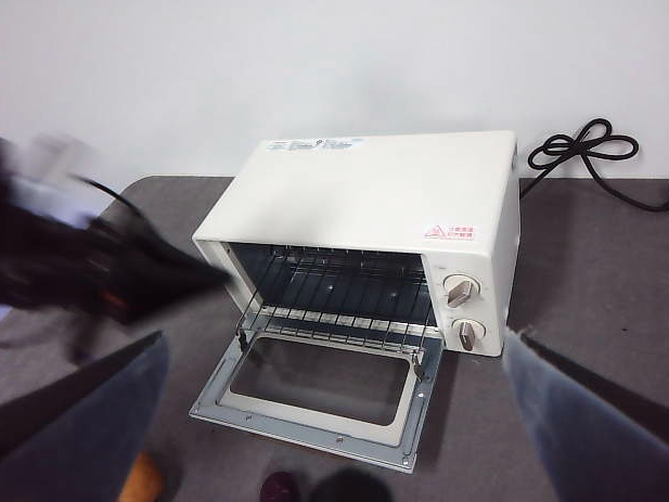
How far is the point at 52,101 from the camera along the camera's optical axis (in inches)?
42.29

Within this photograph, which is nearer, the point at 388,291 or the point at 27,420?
the point at 27,420

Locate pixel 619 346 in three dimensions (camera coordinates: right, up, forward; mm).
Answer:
(333, -112, 569)

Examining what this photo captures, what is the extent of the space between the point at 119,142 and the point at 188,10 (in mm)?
412

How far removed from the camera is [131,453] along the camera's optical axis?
0.359 ft

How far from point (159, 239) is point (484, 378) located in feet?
1.34

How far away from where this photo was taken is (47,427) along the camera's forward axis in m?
0.08

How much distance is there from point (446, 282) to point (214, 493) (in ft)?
1.21

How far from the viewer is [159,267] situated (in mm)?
371

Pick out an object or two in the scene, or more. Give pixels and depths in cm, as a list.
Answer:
- eggplant (278, 492): 52.4 cm

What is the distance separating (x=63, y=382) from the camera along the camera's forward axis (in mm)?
97

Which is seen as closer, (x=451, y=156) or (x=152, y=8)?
(x=451, y=156)

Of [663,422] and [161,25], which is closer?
[663,422]

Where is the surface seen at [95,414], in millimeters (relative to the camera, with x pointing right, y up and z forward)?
(-46, -31, 95)

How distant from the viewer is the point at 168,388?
2.320 feet

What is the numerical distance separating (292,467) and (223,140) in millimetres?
655

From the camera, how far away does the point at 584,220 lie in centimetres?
71.5

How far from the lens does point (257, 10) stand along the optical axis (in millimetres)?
761
